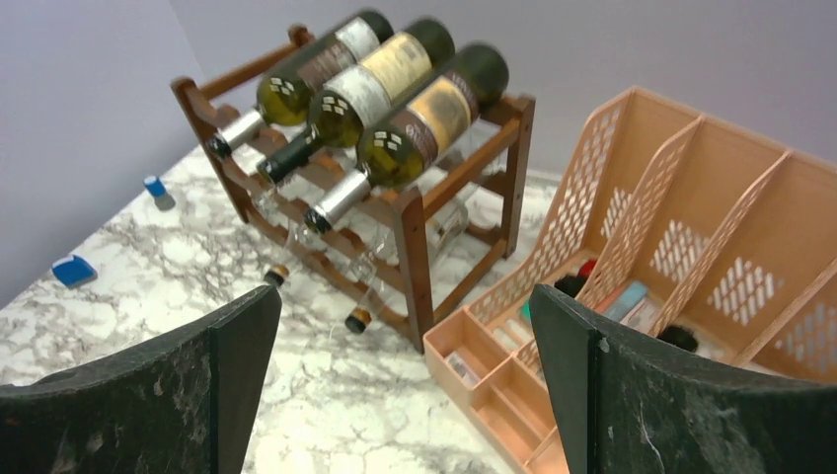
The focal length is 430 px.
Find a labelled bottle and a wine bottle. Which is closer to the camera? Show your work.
Labelled bottle: at (405, 142), depth ≈ 41.4 cm
Wine bottle: at (294, 79), depth ≈ 51.1 cm
Depths: 41.4 < 51.1
Answer: labelled bottle
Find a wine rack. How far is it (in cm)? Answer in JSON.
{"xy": [402, 209], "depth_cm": 38.0}
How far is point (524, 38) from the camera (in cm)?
64.6
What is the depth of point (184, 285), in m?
0.68
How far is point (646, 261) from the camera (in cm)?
57.6
